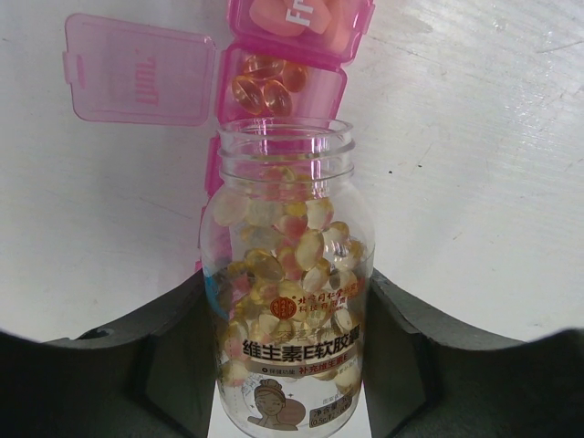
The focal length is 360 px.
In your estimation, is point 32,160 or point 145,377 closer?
point 145,377

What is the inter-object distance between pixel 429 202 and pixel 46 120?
6.05 inches

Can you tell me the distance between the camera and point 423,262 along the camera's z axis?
17.8 cm

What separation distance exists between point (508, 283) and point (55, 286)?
0.233 meters

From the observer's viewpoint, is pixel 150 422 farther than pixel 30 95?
No

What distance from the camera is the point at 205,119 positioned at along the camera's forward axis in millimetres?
130

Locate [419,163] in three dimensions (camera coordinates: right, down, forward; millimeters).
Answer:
(51, -25, 145)

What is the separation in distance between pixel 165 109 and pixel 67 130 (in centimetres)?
3.8

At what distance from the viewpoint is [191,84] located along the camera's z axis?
122 mm

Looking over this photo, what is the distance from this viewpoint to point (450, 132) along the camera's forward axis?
13.8 cm

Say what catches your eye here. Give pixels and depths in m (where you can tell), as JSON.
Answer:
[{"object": "table", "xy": [474, 182], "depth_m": 0.152}, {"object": "smooth printed label", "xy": [290, 350], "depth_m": 0.096}, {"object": "containers", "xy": [141, 74], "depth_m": 0.120}, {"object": "clear bottle", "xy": [287, 284]}, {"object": "pills", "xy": [265, 91], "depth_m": 0.109}]

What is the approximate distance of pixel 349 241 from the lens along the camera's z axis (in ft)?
0.318

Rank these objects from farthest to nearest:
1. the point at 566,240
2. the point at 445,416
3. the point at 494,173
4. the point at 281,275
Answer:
the point at 566,240, the point at 494,173, the point at 281,275, the point at 445,416

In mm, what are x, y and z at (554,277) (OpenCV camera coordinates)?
(140, 29, 190)

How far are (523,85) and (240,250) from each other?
11.9 centimetres

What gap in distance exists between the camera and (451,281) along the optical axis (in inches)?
7.36

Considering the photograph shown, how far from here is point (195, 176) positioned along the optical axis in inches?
5.63

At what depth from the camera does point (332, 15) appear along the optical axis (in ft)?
0.329
